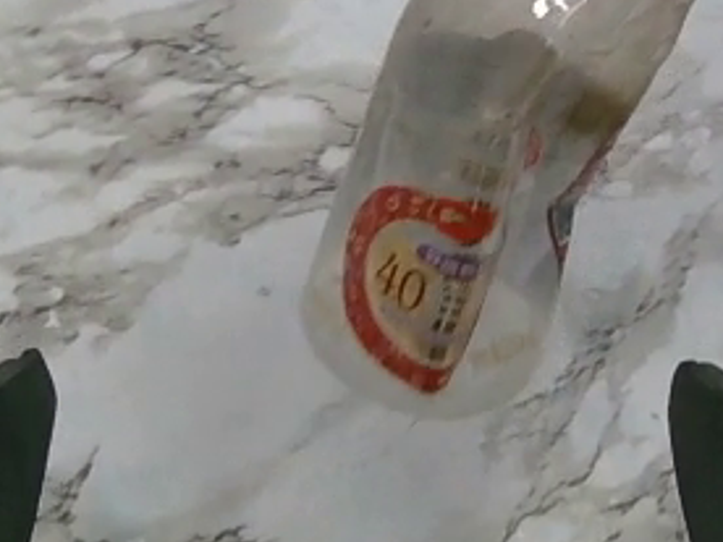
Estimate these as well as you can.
What is the depth value of the spot at (598, 231) (metres)? Answer: About 0.369 metres.
Between the spot at (333, 325) and the spot at (705, 106), which is nearer the lens? Answer: The spot at (333, 325).
distance camera the spot at (375, 27)
[metres] Answer: About 0.397 metres.
whether the spot at (635, 472) is farther from the viewer than the spot at (462, 396) Answer: Yes.
